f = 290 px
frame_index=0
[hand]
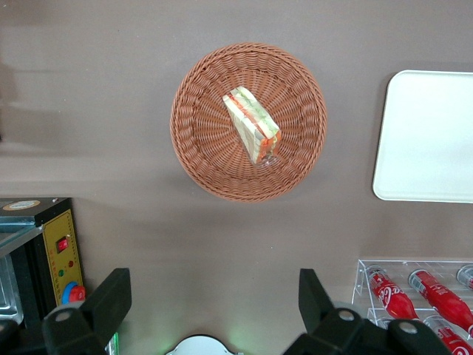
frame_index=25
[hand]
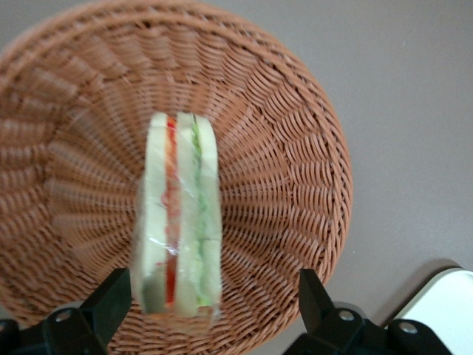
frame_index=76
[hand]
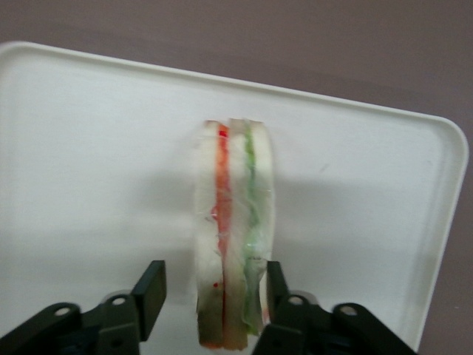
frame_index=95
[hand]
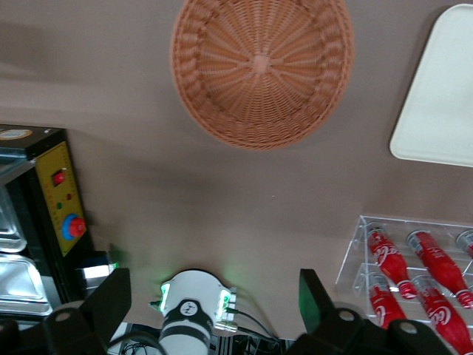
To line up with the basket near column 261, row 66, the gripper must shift right.
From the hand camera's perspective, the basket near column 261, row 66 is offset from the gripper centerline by 19.5 centimeters up.
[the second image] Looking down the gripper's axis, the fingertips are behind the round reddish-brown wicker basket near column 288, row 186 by 10.5 centimeters.
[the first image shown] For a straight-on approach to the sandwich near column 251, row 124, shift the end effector 3.6 centimeters to the right and 9.3 centimeters up.
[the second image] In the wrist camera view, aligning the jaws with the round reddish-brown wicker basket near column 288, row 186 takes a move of 5.8 centimeters to the right and 3.1 centimeters up.
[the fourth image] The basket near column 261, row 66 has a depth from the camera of 50.8 centimeters.
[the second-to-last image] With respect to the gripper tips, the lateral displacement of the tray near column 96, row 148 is 9.5 centimeters to the left.
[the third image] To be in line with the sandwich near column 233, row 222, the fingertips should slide 0.9 centimeters to the right.
